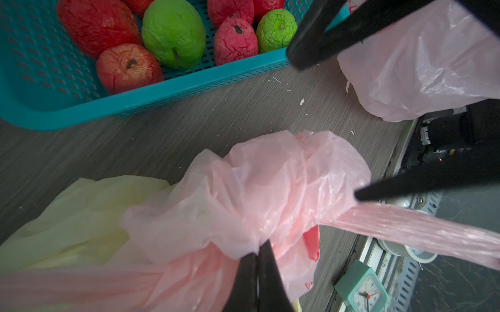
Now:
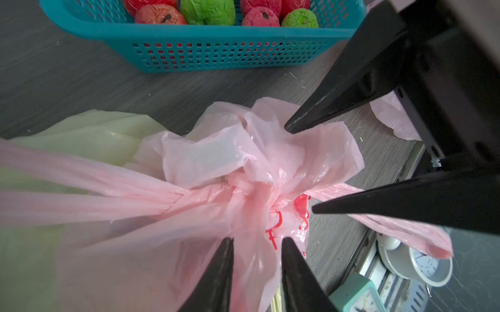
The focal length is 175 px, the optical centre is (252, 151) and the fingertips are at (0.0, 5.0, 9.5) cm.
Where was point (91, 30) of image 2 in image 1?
[63, 121]
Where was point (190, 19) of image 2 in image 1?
[157, 51]
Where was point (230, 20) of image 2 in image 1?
[200, 44]
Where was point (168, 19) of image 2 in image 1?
[133, 64]
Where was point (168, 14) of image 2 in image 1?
[132, 59]
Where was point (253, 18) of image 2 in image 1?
[225, 36]
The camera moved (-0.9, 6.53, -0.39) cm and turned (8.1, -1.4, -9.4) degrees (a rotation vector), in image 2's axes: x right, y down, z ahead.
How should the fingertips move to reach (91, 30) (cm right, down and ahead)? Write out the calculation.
In image 1: (63, 121)
Lens distortion: small
With the camera's turn undone = (63, 121) rotated by (-8.1, 1.4, 9.4) degrees = (82, 118)
Parallax in y = 118 - 30 = 88 px
Pixels from centre = 118 - 151 = -33 px
Depth = (focal length × move down - pixels from centre × move ahead) / parallax = (175 × 6.53 - (-33) × (-0.39)) / 88 = (1142.75 - 12.87) / 88 = 1129.88 / 88 = 12.8 cm
Right of the camera ≈ -11.9 cm
Down from the camera ≈ -8.3 cm
Offset = (right, down, depth) - fingertips = (-11.9, -8.3, 12.8) - (0.0, 5.0, 9.5) = (-11.9, -13.3, 3.3) cm
If I closed now, would that point be between the fingertips? no
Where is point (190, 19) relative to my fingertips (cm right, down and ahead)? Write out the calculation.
In image 1: (157, 51)
Lens distortion: small
With the camera's turn undone = (157, 51) rotated by (-8.1, 1.4, 9.4) degrees = (183, 70)
Parallax in y = 70 - 19 = 51 px
Pixels from centre = 70 - 151 = -81 px
Depth = (focal length × move down - pixels from centre × move ahead) / parallax = (175 × 6.53 - (-81) × (-0.39)) / 51 = (1142.75 - 31.59) / 51 = 1111.16 / 51 = 21.8 cm
Right of the camera ≈ -7.8 cm
Down from the camera ≈ -15.4 cm
Offset = (right, down, depth) - fingertips = (-7.8, -15.4, 21.8) - (0.0, 5.0, 9.5) = (-7.8, -20.4, 12.3) cm
If I closed now, would that point be between the fingertips? no
